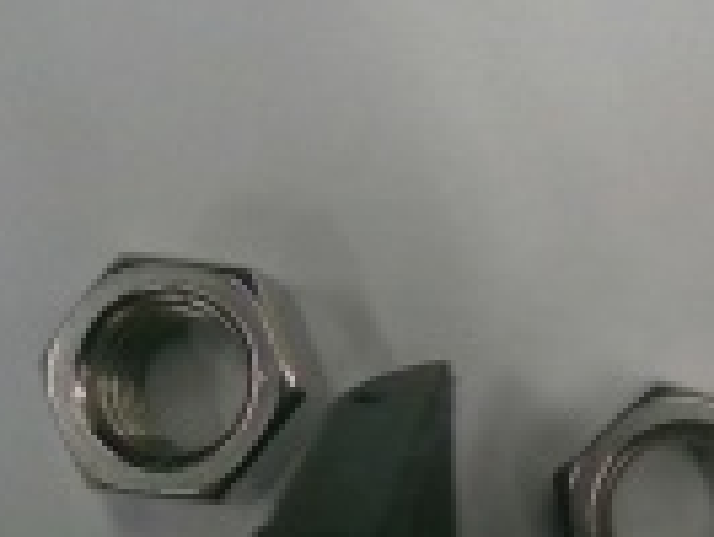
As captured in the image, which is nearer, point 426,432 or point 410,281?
point 426,432

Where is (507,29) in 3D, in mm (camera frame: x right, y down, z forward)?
(15, -23, 115)

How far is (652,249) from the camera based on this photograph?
0.357 ft

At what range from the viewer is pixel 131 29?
0.123m

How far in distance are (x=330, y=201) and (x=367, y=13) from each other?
0.019 metres

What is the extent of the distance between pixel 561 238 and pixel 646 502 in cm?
2.6

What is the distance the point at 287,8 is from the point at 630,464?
5.5 cm

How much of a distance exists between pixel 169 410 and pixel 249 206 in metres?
0.021

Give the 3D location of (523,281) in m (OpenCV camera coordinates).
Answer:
(0.016, 0.001, 0.111)

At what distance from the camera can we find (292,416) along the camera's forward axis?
0.342ft

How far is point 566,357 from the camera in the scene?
4.29 inches

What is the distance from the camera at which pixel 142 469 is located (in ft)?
0.340

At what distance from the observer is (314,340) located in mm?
114

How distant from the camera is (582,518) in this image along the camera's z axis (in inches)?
3.76

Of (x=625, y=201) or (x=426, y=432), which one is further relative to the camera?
(x=625, y=201)

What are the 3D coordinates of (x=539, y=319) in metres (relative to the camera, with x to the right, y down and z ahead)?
(0.017, 0.005, 0.110)

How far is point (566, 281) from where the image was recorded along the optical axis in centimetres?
11.0

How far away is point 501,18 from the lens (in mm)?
116

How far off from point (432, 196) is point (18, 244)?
4.0 centimetres

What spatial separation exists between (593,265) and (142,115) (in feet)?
0.152
